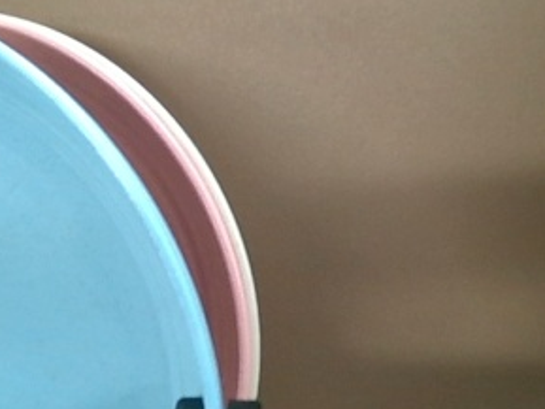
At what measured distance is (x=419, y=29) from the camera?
0.21 meters

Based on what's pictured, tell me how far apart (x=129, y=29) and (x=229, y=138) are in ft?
0.16

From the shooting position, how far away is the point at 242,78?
0.750 ft

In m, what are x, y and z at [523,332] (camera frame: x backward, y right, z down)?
(-0.220, 0.075, 0.038)

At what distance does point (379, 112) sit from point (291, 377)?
8.9 cm

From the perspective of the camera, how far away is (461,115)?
21.6 cm

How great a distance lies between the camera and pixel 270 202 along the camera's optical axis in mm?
232

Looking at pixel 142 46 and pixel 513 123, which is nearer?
pixel 513 123

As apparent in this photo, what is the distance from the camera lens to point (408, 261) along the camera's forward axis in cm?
22.4

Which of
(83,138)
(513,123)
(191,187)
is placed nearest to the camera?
(83,138)

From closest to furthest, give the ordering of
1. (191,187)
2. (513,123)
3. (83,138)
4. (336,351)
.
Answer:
(83,138)
(191,187)
(513,123)
(336,351)

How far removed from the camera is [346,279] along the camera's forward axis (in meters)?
0.23

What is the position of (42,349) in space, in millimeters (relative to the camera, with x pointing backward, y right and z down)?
(-169, -53, 33)

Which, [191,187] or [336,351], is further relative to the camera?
[336,351]

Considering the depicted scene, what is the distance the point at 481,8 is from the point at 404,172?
2.08 inches

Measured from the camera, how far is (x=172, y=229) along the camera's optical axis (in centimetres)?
18.5

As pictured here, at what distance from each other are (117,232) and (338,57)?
0.320ft

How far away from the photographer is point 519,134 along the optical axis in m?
0.21

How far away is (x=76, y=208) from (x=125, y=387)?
1.66 inches

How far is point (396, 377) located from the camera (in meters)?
0.23

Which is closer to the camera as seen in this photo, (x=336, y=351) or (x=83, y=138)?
(x=83, y=138)

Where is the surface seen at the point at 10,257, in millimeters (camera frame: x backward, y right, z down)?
(-165, -59, 12)

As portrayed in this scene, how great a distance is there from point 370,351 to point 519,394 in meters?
0.05
